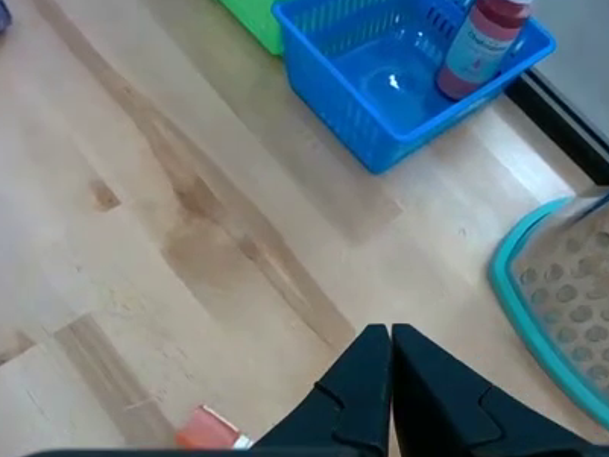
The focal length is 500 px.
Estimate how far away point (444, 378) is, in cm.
7.7
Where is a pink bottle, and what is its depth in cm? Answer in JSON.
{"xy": [480, 38], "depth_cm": 30.4}
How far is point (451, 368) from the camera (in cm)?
8.2
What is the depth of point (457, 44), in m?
0.319
